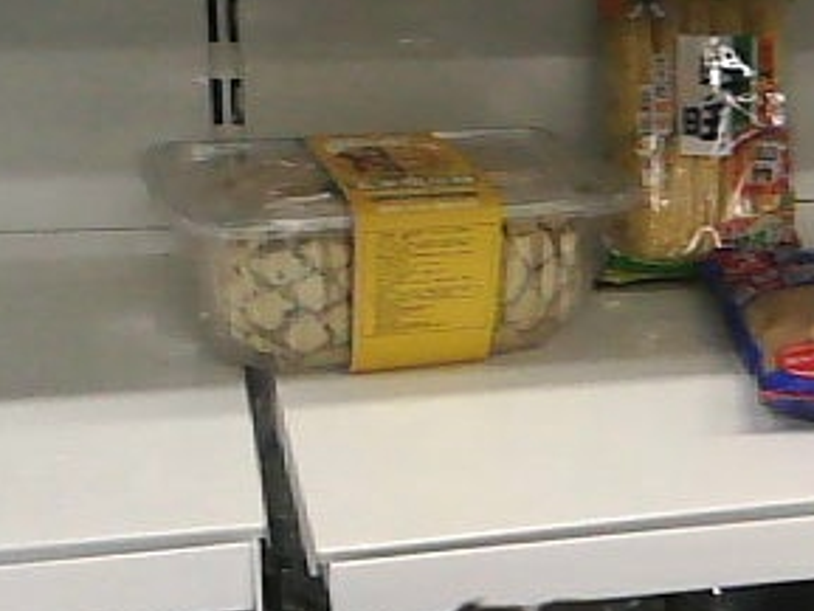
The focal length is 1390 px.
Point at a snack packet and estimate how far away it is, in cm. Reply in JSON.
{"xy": [688, 21], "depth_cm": 81.5}
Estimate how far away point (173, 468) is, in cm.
59.6
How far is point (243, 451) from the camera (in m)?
0.611
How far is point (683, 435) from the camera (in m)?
0.644
